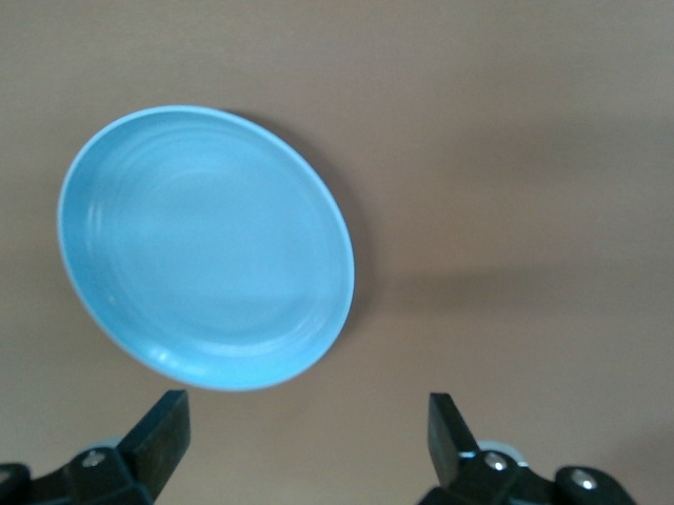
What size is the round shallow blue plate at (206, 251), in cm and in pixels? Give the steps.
True size ≈ 20.0 cm
Edge pixels: (95, 136), (317, 359)
Size in the image = √((317 - 95)² + (359 - 136)²) = 315 px
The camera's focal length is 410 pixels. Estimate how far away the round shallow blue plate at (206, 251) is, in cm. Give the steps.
Depth = focal length · true size / size in the image = 410 · 20.0 / 315 = 26.0 cm
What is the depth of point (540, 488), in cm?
10.1
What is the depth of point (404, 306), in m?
0.282
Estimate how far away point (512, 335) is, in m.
0.280
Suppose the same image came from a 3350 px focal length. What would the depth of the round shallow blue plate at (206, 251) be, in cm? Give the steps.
Depth = focal length · true size / size in the image = 3350 · 20.0 / 315 = 212.7 cm
